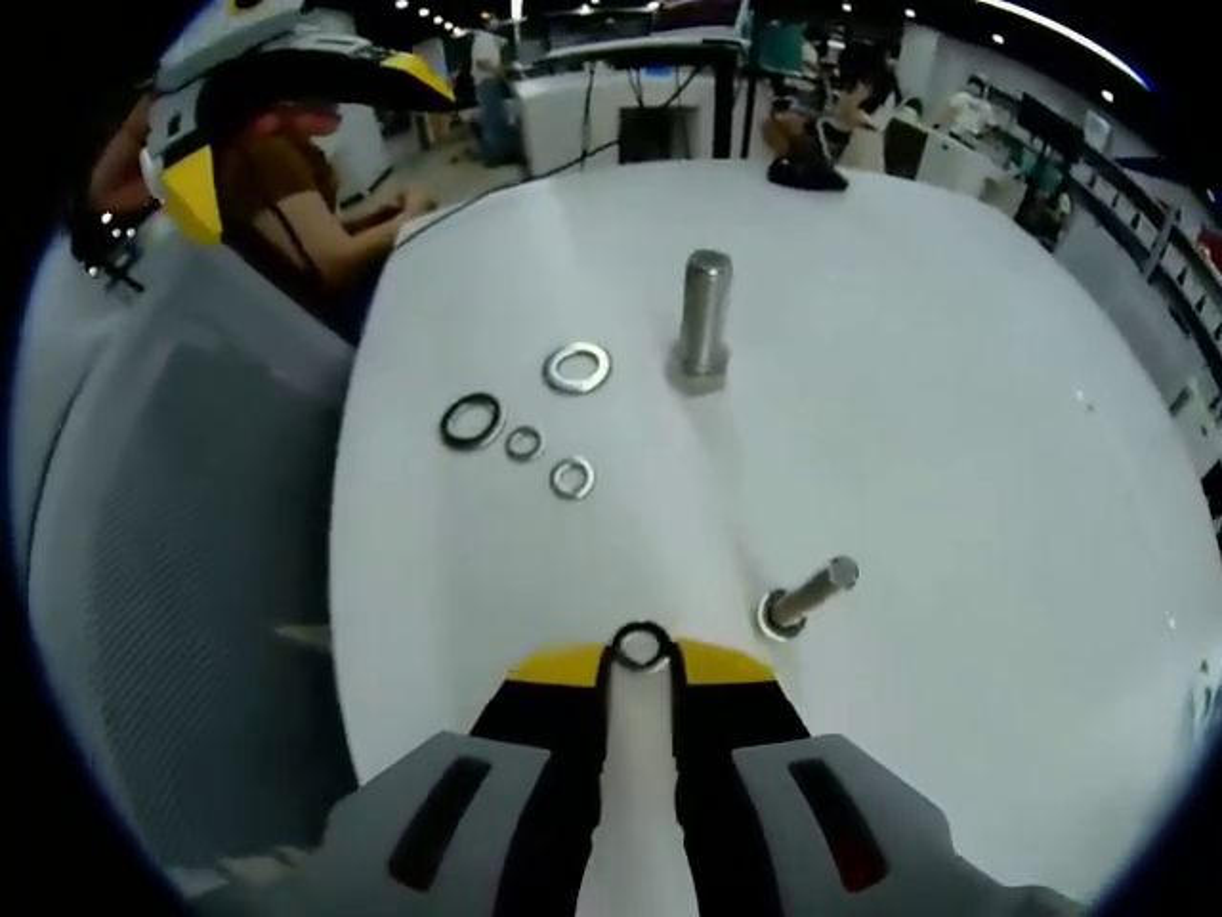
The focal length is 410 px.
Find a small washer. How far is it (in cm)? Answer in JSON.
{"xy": [575, 386], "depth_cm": 19.9}
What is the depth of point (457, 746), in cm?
5.4
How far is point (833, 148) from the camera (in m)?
1.301
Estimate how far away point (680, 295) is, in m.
0.238
